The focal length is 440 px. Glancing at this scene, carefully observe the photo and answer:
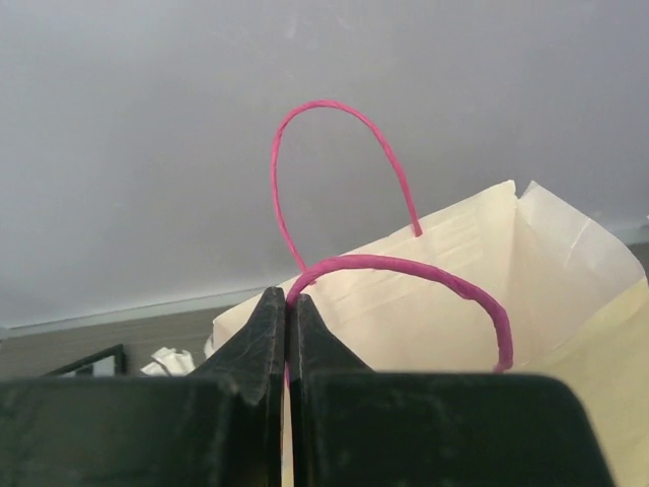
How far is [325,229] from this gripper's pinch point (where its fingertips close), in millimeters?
441

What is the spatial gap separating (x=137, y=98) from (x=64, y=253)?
12.63 inches

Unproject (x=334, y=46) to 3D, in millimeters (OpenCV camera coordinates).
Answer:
(8, -171, 383)

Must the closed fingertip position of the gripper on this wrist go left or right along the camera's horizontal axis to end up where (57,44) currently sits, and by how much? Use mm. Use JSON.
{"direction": "left", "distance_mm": 221}

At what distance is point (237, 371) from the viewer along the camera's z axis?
80 mm

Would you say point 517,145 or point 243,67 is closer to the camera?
point 243,67

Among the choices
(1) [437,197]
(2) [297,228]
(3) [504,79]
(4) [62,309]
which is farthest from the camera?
(4) [62,309]

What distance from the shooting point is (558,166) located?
1.673ft

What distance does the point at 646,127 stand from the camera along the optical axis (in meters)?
0.47

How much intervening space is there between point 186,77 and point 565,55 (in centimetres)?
34.0

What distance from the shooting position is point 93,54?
0.38m

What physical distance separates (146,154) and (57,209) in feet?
0.56

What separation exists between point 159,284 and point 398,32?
516mm

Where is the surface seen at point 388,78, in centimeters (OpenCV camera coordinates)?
(5.9, -15.2, 40.9)

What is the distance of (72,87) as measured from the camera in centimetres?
40.3

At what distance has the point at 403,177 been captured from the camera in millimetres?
498

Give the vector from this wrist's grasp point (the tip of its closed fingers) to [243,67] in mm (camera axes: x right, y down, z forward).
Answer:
(-61, -179, 245)

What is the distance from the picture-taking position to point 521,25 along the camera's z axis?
375 millimetres

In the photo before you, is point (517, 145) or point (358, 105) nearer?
point (358, 105)

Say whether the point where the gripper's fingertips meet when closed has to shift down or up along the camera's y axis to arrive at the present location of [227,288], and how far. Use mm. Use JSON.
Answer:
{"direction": "down", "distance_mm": 54}

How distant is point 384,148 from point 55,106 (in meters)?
0.34

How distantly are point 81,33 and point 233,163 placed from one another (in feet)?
0.61

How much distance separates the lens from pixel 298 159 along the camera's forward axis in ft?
1.60

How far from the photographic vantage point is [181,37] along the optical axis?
368 mm

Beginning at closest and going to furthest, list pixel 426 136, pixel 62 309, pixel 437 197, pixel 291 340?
1. pixel 291 340
2. pixel 426 136
3. pixel 437 197
4. pixel 62 309

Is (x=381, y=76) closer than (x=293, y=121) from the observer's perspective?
Yes

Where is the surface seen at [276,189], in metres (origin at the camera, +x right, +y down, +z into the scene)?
(-0.057, -0.063, 0.514)
